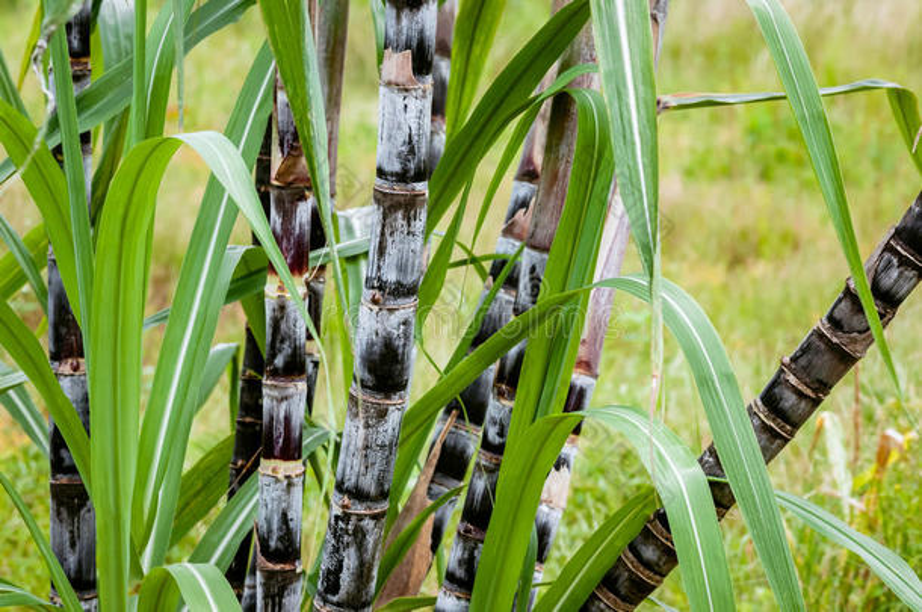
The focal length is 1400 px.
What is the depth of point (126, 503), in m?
1.018
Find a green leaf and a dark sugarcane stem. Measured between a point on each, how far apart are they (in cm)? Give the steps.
Green leaf: at (195, 324), depth ≈ 102.7 cm
Dark sugarcane stem: at (513, 358), depth ≈ 116.2 cm
Offset across the image ≈ 24.0 cm
Depth offset = 116.2 - 102.7 = 13.5 cm
Total distance = √(offset across the image² + depth offset²) = √(24.0² + 13.5²) = 27.5 cm
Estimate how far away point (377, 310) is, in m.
1.002
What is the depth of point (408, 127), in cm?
95.7
